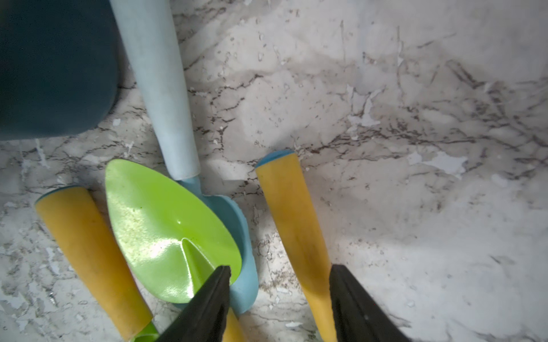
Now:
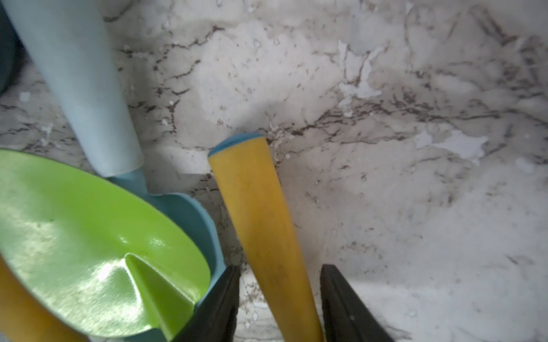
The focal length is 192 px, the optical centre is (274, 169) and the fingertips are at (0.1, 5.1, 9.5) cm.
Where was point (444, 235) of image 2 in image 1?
[435, 236]
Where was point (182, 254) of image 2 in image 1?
[221, 244]
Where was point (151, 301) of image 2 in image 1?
[197, 277]
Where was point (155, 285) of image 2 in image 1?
[200, 265]
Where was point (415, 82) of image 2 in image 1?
[406, 115]
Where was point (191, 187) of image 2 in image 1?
[232, 191]
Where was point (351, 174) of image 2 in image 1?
[357, 184]
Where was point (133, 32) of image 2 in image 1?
[197, 78]
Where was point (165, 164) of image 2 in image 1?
[213, 173]
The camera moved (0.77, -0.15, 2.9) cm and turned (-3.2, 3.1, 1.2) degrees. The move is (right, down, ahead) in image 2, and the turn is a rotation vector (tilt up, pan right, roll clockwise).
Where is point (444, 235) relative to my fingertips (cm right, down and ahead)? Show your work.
Match in image 1: (435, 236)
Lens distortion: small
With the camera's turn undone = (435, 236) rotated by (3.2, -3.1, -1.2) degrees = (417, 219)
Shift in x = 417 - 444 = -27 px
Pixels from centre = 417 - 274 = 143 px
Depth = (focal length × move right - pixels from centre × move ahead) / shift = (192 × 0.77 - 143 × 2.9) / (-27) = (147.84 - 414.7) / (-27) = -266.86 / (-27) = 9.9 cm
Right of the camera ≈ 8.7 cm
Down from the camera ≈ 3.2 cm
Offset = (right, down, depth) - fingertips = (8.7, 3.2, 9.9) - (0.1, 5.1, 9.5) = (8.6, -1.9, 0.4) cm
Between the fingers? no
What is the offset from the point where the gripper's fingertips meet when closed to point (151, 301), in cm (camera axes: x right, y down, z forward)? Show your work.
Match in image 1: (197, 277)
Lens distortion: small
With the camera's turn undone = (197, 277) rotated by (3.2, -3.1, -1.2) degrees = (189, 267)
Shift in x = 189 - 151 = 38 px
Pixels from centre = 189 - 274 = -85 px
Depth = (focal length × move right - pixels from centre × move ahead) / shift = (192 × 0.77 - (-85) × 2.9) / 38 = (147.84 - (-246.5)) / 38 = 394.34 / 38 = 10.4 cm
Right of the camera ≈ -6.7 cm
Down from the camera ≈ 6.7 cm
Offset = (right, down, depth) - fingertips = (-6.7, 6.7, 10.4) - (0.1, 5.1, 9.5) = (-6.8, 1.6, 0.9) cm
Between the fingers? no
